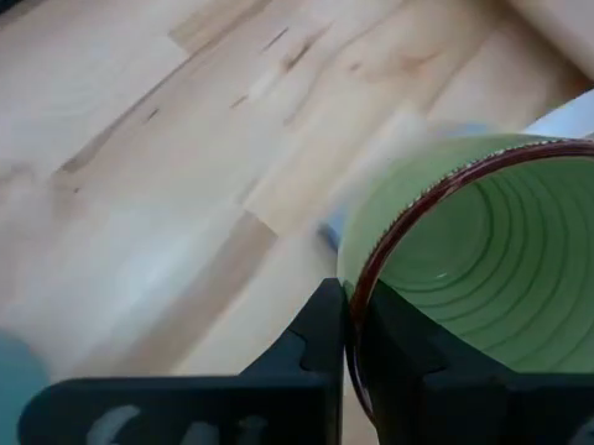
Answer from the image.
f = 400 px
Can you tell how far the surface at 228,125 is from the camera? Use millimeters. Just the number. -> 275
between the surface at 25,346 and the surface at 61,415 which is further from camera -> surface at 25,346
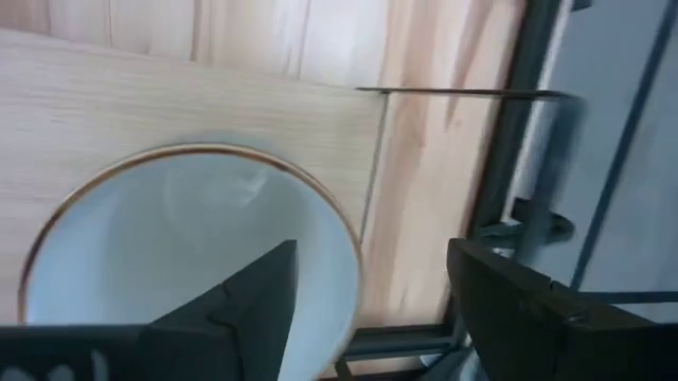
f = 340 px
Can you tell how far the surface at 655,268 is from the camera? Use millimeters. Just the number. -> 1803
between the surface at 458,156 and the surface at 197,43 which is further from camera -> surface at 458,156
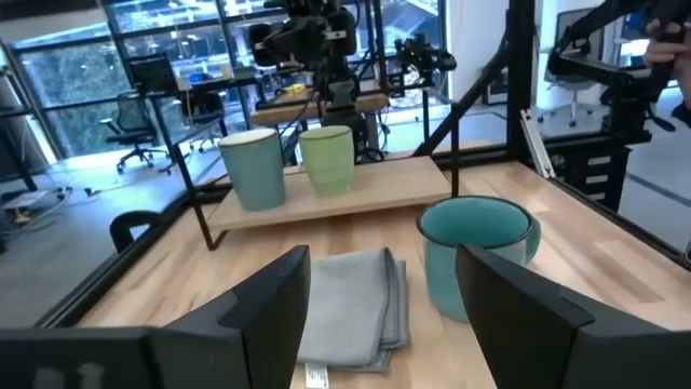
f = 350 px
Can you tell how far the surface at 192,83 is from the camera? Use millimeters. Just the number. -> 3643
between the surface at 71,130 and the surface at 538,139 which is further from camera -> surface at 71,130
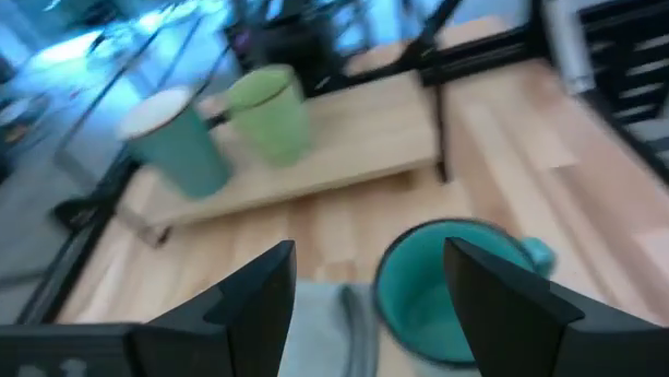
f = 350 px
Can you tell how far the surface at 117,291 is from the camera? Use millimeters. Just the number. -> 461
between the surface at 246,101 and the surface at 40,94 which is further from camera -> surface at 40,94
